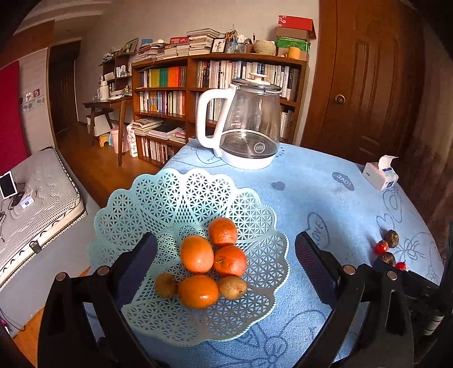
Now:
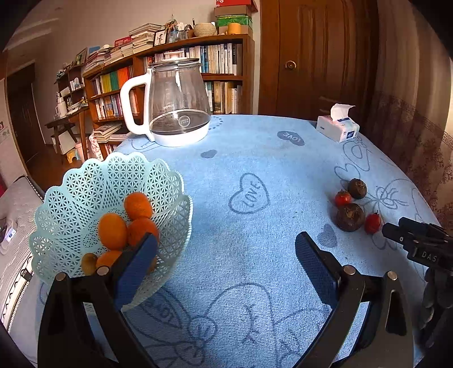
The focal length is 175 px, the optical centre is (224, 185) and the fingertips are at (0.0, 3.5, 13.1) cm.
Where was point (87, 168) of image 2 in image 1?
[163, 177]
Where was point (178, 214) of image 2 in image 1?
[266, 247]
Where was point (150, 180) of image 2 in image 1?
[234, 206]
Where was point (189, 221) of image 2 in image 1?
[286, 258]
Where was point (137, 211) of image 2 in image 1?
[225, 238]
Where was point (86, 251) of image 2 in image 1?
[157, 268]
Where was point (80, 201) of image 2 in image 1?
[149, 210]
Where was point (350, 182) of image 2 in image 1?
[387, 232]
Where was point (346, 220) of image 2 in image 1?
[382, 265]
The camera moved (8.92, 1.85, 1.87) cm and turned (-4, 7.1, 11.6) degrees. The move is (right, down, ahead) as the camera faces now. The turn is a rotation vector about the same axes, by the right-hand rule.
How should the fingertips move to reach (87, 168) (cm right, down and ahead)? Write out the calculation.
In image 1: (163, 177)
Lens distortion: too large to triangulate
Depth ≈ 19.9 cm
Right of the camera ≈ -20.3 cm
Down from the camera ≈ -2.5 cm
From the fingertips = (right, down, depth) - fingertips = (-20.3, -2.5, 19.9) - (0.0, 3.5, 13.1) = (-20.3, -6.0, 6.8) cm
Between the fingers? no
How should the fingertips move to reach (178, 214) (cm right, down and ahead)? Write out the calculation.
In image 1: (266, 247)
Lens distortion: too large to triangulate
Depth ≈ 17.7 cm
Right of the camera ≈ -4.9 cm
Down from the camera ≈ 3.1 cm
From the fingertips = (right, down, depth) - fingertips = (-4.9, 3.1, 17.7) - (0.0, 3.5, 13.1) = (-4.9, -0.4, 4.6) cm
Between the fingers? no
